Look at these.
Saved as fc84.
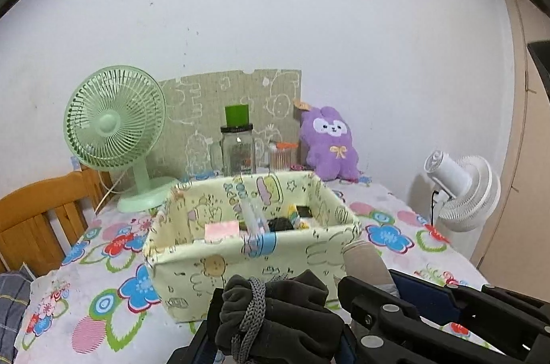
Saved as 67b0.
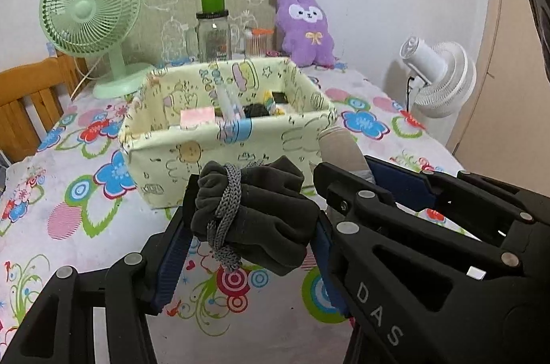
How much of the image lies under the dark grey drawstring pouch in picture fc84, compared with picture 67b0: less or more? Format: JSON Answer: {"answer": "less"}
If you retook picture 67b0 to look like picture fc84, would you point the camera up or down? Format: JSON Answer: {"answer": "up"}
